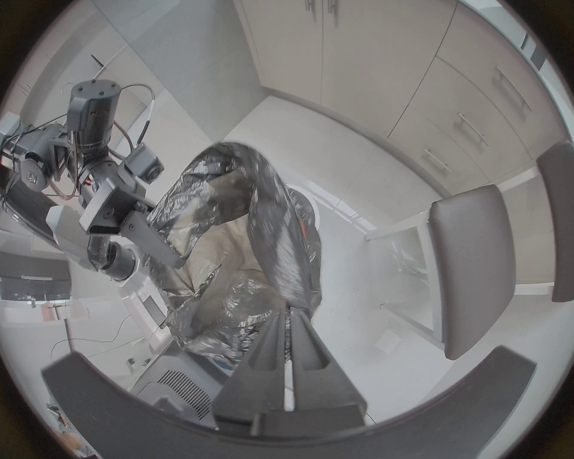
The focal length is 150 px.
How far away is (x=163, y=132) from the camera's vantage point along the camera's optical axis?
94.7cm

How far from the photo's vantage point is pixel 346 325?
61.0cm

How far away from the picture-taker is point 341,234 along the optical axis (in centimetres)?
67.4

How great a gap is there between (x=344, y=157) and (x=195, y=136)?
0.97 meters

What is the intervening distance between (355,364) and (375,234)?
2.124ft

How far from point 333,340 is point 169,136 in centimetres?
172.9

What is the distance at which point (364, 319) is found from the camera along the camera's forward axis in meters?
0.60

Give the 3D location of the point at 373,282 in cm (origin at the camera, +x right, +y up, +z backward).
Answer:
(39.5, -23.9, -62.3)

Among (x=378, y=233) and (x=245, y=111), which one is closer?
(x=378, y=233)

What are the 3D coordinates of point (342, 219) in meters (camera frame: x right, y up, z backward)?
(0.258, 0.048, -0.683)

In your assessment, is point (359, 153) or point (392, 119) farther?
point (359, 153)

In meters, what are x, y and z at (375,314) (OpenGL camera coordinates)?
(0.416, -0.391, -0.599)

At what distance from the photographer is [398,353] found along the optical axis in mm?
542

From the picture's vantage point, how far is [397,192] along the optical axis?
663mm

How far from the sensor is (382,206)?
665 mm

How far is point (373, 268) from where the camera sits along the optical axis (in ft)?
2.07

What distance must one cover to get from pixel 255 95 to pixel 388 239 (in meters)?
1.11

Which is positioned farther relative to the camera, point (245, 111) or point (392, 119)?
point (245, 111)

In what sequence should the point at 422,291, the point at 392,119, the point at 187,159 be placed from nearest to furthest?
the point at 392,119 < the point at 422,291 < the point at 187,159

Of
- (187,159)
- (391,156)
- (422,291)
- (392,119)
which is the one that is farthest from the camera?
(187,159)

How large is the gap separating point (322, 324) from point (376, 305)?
0.27 meters

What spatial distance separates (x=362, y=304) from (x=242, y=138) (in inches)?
42.71

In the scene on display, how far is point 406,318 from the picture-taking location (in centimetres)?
41.3
